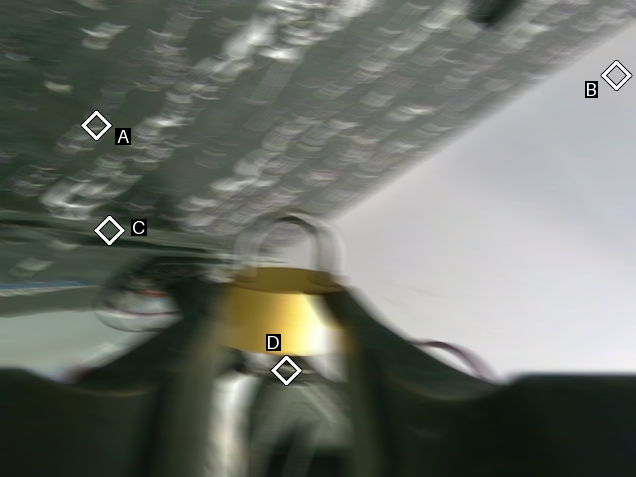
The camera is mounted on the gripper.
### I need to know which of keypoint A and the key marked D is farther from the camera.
keypoint A

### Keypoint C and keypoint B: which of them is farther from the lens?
keypoint B

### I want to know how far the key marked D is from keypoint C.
9.6 inches

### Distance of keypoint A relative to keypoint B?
30.5 inches

